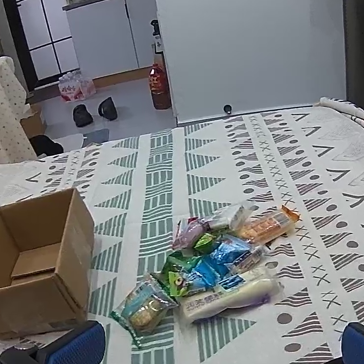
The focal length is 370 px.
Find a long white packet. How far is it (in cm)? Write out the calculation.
Position in the image: (229, 299)
Edges: (184, 318), (276, 276)
Span in the image = √((276 - 184)² + (318 - 276)²) = 101 px
True span ≈ 12.3 cm
Depth = focal length × true span / span in the image = 370 × 12.3 / 101 = 45.1 cm
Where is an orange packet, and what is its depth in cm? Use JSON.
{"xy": [266, 223], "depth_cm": 53.7}
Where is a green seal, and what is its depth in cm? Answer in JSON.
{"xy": [145, 307], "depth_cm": 43.6}
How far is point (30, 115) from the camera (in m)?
2.047
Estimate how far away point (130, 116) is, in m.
2.161
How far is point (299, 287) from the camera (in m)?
0.462
